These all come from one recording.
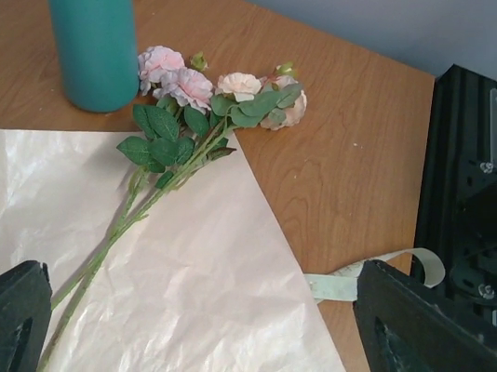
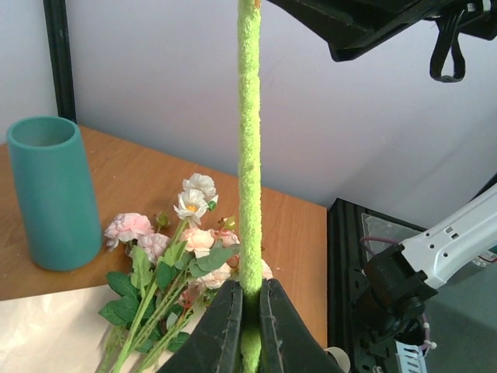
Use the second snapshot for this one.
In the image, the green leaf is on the left.
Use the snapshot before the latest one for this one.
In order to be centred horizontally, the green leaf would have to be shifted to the right.
